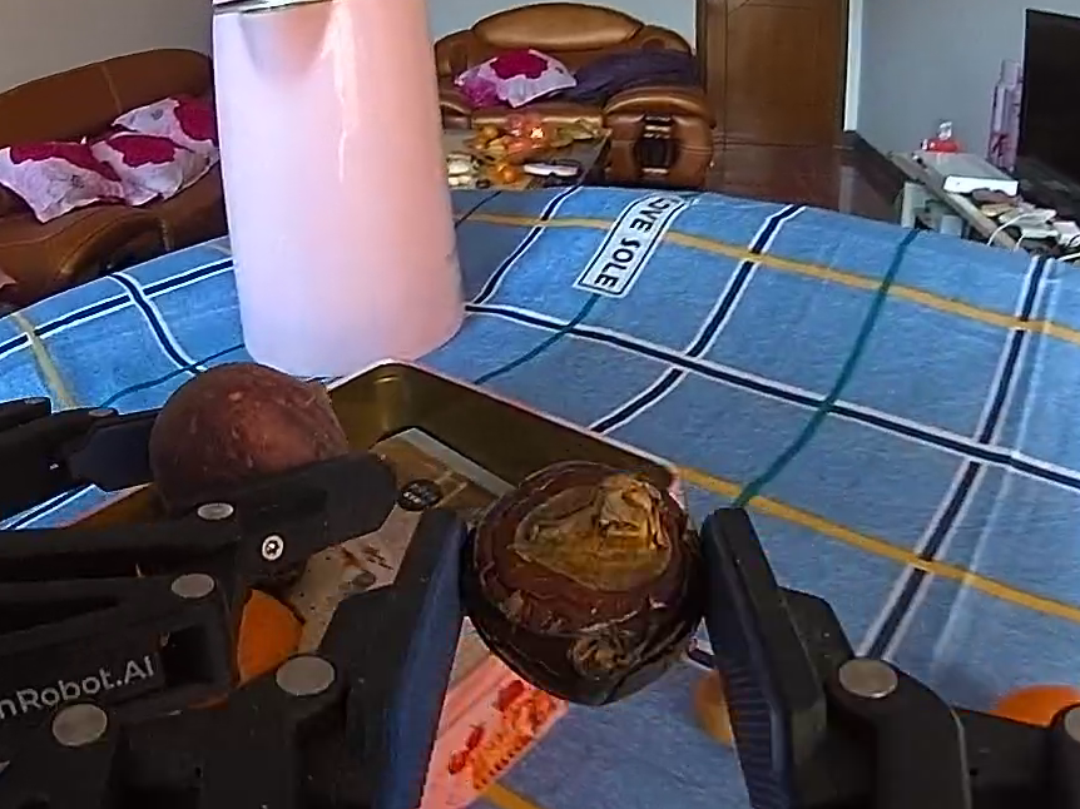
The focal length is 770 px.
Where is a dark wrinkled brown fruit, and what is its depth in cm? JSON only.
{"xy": [585, 595], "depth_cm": 10.3}
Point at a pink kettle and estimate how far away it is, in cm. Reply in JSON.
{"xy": [342, 233], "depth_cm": 38.6}
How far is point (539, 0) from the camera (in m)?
4.015
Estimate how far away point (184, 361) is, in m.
0.423
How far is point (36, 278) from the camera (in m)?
1.590
